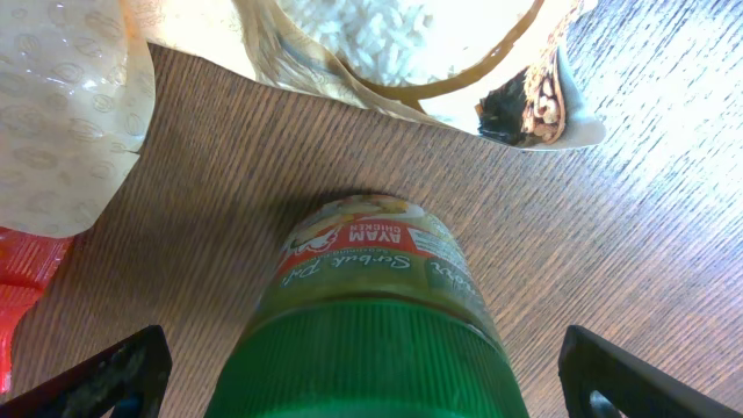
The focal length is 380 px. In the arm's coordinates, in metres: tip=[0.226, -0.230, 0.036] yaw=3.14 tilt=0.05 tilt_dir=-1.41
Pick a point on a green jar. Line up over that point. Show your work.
Green jar: pixel (369, 343)
Going straight down, the gripper lands at: (369, 256)
Error right in the image ≈ 0.001 m
Error up in the image ≈ 0.025 m (measured in the arm's xy plane; from this camera angle, the point appears below the landing spot)
Image right, in the arm's axes = (cos(yaw), sin(yaw)) = (cos(3.14), sin(3.14)) = (-1.000, 0.002)
Image up, in the arm's axes = (-sin(yaw), cos(yaw)) = (-0.002, -1.000)
Move = error right * image right + error up * image up = 0.001 * (-1.000, 0.002) + 0.025 * (-0.002, -1.000) = (-0.001, -0.025) m
Target = tip + move = (0.226, -0.230) + (-0.001, -0.025) = (0.225, -0.255) m
Length of the move = sqrt((-0.001)^2 + (-0.025)^2) = 0.025 m
Lined up to begin with (within 0.02 m)? 0.025 >= 0.02, so no
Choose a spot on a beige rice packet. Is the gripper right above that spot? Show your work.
Beige rice packet: pixel (238, 33)
Going straight down, the gripper lands at: (369, 256)
Error right in the image ≈ -0.036 m
Error up in the image ≈ 0.075 m
Image right, in the arm's axes = (cos(yaw), sin(yaw)) = (cos(3.14), sin(3.14)) = (-1.000, 0.002)
Image up, in the arm's axes = (-sin(yaw), cos(yaw)) = (-0.002, -1.000)
Move = error right * image right + error up * image up = -0.036 * (-1.000, 0.002) + 0.075 * (-0.002, -1.000) = (0.036, -0.075) m
Target = tip + move = (0.226, -0.230) + (0.036, -0.075) = (0.262, -0.305) m
Length of the move = sqrt(0.036^2 + (-0.075)^2) = 0.083 m
Lined up (within 0.02 m)? 0.083 >= 0.02, so no
